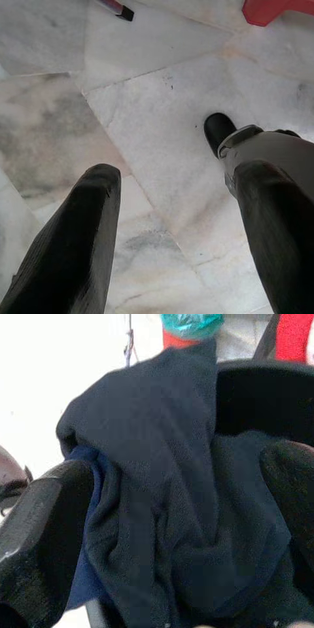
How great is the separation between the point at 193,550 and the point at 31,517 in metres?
0.116

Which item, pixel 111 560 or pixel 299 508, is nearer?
pixel 299 508

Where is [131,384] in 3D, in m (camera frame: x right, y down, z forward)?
(-0.017, -0.060, 0.181)

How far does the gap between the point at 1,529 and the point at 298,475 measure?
0.081m

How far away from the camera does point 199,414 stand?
182 millimetres

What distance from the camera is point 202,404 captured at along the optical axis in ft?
0.616

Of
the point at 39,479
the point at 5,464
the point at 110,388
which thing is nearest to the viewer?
the point at 39,479

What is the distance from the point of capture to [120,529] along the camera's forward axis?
146 millimetres

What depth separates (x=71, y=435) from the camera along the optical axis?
177 millimetres

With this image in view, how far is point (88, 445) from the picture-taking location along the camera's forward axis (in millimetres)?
163

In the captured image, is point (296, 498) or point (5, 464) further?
point (5, 464)

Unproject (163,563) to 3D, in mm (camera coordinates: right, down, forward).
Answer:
(3, 52, 151)

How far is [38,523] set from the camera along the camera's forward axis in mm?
61

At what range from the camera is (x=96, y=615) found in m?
0.141

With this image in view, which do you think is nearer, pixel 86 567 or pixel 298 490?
pixel 298 490

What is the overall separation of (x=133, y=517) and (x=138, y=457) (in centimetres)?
3.4

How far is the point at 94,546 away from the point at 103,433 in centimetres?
6.5

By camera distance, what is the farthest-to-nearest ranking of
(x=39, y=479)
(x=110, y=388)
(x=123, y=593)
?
(x=110, y=388), (x=123, y=593), (x=39, y=479)

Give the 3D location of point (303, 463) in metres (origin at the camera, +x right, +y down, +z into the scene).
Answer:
(0.042, -0.002, 0.078)

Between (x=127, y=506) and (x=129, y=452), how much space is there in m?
0.031

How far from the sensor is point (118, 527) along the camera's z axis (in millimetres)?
149

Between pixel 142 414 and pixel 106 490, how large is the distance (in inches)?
2.08

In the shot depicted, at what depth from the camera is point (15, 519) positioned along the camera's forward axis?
0.062 metres
